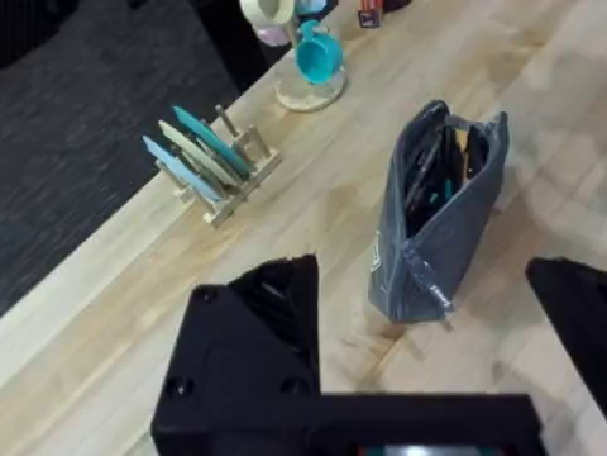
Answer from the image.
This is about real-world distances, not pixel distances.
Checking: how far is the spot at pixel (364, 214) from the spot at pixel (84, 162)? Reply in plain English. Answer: About 1.919 m.
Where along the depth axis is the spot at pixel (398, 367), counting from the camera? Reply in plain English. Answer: It's about 0.431 m away.
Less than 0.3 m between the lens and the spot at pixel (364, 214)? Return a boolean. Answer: False
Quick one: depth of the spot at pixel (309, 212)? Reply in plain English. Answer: About 0.548 m from the camera.
